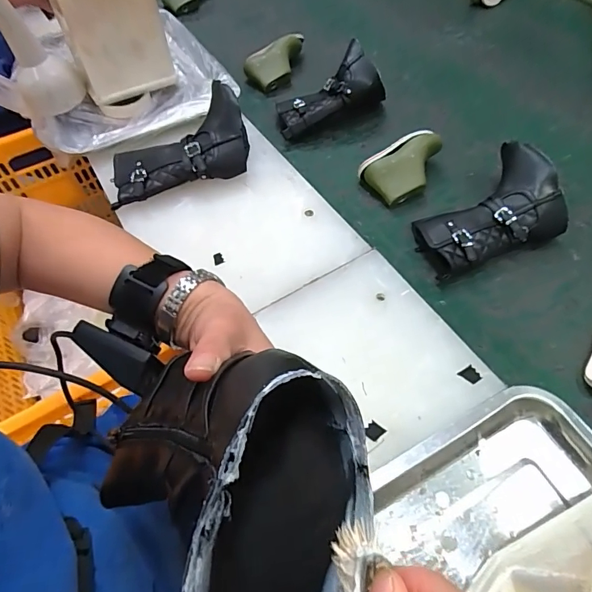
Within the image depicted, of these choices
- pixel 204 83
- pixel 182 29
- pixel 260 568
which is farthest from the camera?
pixel 182 29

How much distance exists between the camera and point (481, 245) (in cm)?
53.1

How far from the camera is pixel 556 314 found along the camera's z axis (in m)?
0.510

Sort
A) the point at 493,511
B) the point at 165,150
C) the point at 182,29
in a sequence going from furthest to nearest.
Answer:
the point at 182,29
the point at 165,150
the point at 493,511

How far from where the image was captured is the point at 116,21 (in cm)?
57.9

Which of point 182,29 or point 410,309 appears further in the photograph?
point 182,29

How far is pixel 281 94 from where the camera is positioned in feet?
2.492

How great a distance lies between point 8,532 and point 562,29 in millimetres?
1193

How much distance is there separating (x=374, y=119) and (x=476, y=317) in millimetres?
396

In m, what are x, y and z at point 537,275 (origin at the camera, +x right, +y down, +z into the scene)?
(0.309, -0.028, 0.542)

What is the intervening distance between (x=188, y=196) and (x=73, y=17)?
315 mm

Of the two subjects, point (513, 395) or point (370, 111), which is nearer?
point (513, 395)

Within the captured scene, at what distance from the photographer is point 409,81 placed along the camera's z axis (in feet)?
2.537

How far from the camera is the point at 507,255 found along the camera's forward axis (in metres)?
0.559

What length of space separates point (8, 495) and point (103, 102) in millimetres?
605

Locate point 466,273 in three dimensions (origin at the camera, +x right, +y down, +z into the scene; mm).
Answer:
(219, -31, 541)

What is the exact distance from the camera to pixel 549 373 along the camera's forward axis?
0.470m

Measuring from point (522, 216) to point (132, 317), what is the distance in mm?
482

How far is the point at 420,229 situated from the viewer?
56.7 centimetres

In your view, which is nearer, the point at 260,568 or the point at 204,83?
the point at 260,568

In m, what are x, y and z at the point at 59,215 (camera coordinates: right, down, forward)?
(-0.184, -0.064, 0.326)

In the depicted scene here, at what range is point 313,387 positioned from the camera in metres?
0.224

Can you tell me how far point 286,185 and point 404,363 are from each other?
29.1 cm
